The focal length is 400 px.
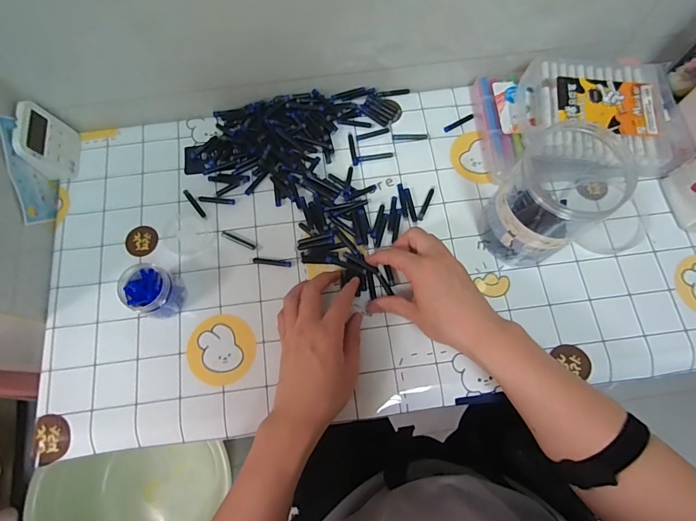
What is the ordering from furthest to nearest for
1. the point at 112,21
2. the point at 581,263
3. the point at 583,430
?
the point at 581,263
the point at 112,21
the point at 583,430

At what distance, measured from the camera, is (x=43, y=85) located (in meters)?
0.492

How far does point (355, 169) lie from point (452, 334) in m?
0.257

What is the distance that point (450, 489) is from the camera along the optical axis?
43.0 centimetres

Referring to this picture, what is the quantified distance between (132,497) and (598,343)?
46.06 inches

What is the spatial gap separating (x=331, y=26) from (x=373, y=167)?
0.171m

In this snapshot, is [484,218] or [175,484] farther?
[175,484]

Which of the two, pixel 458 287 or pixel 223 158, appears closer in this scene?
pixel 458 287

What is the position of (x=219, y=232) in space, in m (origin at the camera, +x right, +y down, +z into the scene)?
(-0.162, -0.035, 0.507)

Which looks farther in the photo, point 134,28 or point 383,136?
point 383,136

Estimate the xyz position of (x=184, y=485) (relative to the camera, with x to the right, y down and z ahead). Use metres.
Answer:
(-0.445, 0.613, 1.093)

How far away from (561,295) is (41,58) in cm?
67.1

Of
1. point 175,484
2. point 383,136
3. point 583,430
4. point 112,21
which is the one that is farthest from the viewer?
point 175,484

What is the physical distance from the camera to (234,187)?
52.4cm

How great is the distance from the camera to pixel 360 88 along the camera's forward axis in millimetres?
557

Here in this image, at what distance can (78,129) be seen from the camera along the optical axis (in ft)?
1.798

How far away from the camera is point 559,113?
1.657 feet

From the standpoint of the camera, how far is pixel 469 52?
0.539m

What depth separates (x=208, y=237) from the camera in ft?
1.656

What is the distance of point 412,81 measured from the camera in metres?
0.567

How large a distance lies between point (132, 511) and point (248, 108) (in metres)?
1.083

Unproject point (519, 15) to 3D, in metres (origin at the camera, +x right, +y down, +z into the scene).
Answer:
(0.209, -0.299, 0.491)

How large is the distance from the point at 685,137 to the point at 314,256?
1.714ft
